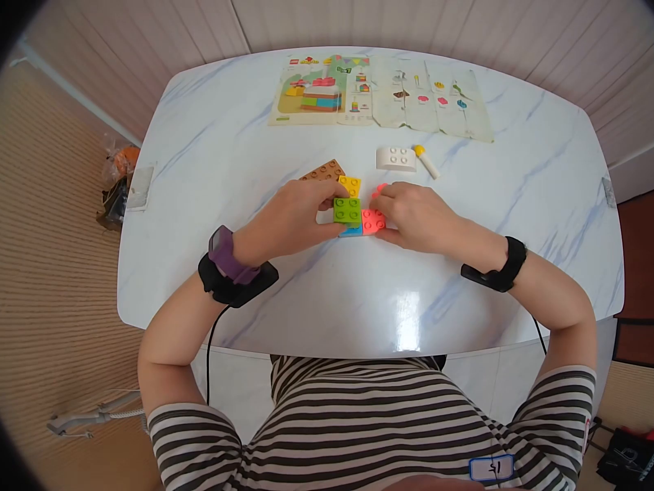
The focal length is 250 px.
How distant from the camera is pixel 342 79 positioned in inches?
15.69

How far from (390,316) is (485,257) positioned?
0.520 ft

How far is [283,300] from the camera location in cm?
34.7

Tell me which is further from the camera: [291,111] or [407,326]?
[291,111]

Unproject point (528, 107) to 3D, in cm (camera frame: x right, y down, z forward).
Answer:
(44.9, -31.6, 36.6)

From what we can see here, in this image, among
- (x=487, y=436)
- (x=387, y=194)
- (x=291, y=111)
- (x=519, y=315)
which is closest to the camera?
(x=487, y=436)

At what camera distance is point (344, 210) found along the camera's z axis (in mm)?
293

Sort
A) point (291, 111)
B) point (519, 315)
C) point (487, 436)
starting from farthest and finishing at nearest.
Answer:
1. point (291, 111)
2. point (519, 315)
3. point (487, 436)

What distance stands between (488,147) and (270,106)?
1.321 ft

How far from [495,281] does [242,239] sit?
0.273 meters

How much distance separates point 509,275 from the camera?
216mm

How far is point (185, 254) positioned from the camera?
0.367m

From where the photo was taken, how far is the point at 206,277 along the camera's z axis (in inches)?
8.94

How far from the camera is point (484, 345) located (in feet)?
1.056

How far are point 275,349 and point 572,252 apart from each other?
1.883 ft

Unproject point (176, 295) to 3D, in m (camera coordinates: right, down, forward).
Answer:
(-0.162, 0.053, 0.232)

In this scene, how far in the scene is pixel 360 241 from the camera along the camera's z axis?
0.348m

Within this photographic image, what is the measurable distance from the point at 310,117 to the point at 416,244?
28.3 cm

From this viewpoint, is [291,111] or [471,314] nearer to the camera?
[471,314]

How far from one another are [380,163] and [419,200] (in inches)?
5.41

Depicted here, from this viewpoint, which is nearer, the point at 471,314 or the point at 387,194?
the point at 387,194

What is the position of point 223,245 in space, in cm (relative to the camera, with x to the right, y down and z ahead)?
(-9.6, 0.0, 21.8)

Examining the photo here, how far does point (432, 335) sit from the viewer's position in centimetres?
32.9
